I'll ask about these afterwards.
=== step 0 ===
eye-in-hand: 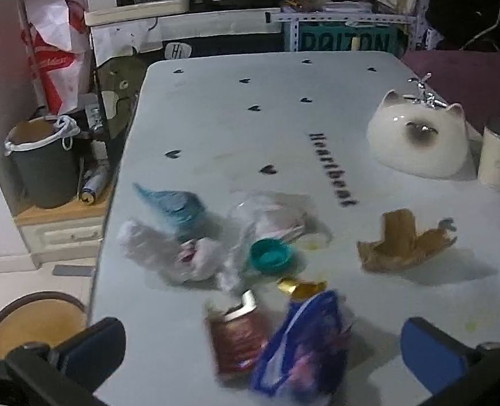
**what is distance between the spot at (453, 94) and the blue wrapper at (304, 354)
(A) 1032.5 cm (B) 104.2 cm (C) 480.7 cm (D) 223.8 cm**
B

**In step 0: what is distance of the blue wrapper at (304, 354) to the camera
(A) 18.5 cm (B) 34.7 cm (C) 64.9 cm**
B

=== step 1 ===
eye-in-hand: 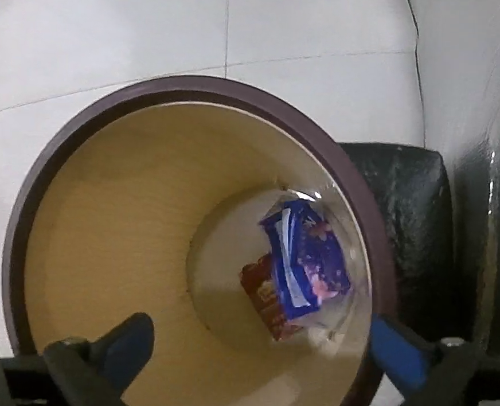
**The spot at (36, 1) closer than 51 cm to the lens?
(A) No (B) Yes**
A

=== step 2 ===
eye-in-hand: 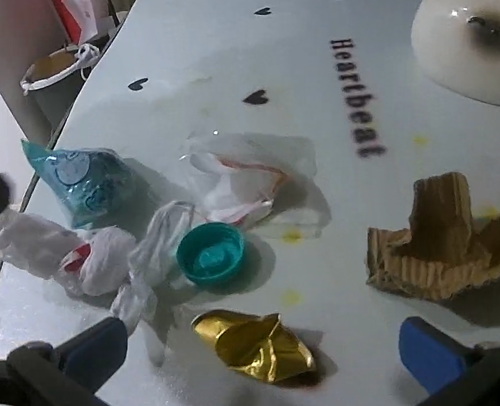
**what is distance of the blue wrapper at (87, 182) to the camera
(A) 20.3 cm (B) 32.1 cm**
B

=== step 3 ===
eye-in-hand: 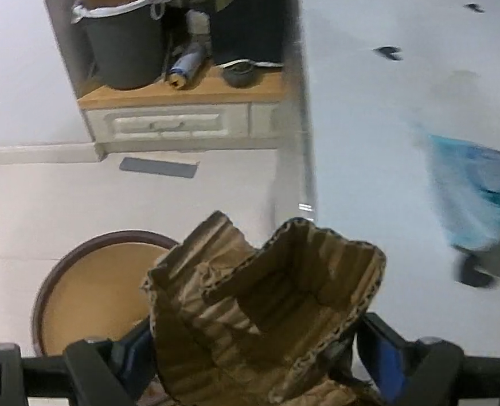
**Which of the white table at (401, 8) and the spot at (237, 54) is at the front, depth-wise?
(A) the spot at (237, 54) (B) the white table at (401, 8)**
B

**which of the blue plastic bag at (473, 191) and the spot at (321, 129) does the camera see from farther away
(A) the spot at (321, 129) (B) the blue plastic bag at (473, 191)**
A

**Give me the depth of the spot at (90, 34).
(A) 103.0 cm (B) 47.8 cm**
A

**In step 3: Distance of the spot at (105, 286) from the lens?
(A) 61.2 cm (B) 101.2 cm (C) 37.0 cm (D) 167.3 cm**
A

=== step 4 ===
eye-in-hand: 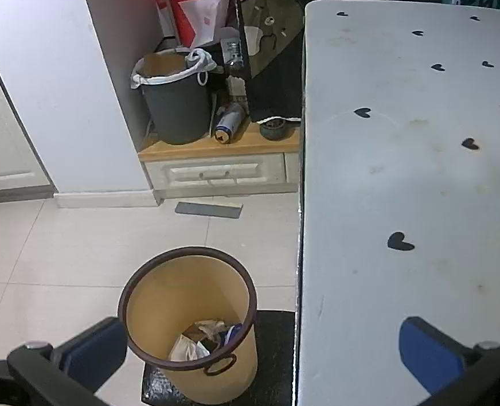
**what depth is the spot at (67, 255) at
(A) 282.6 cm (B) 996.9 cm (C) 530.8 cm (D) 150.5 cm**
D

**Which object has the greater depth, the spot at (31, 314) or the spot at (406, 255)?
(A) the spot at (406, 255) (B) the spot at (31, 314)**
B

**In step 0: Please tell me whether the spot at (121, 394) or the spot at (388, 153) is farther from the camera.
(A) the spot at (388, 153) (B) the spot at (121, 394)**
A

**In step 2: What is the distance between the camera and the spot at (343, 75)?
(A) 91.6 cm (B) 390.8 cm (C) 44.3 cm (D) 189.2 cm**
C

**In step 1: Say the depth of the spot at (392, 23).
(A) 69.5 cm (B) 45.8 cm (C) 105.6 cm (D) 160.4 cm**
A

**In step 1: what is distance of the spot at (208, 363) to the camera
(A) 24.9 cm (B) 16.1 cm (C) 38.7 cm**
C

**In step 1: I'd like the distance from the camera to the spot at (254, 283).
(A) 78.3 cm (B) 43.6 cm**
B

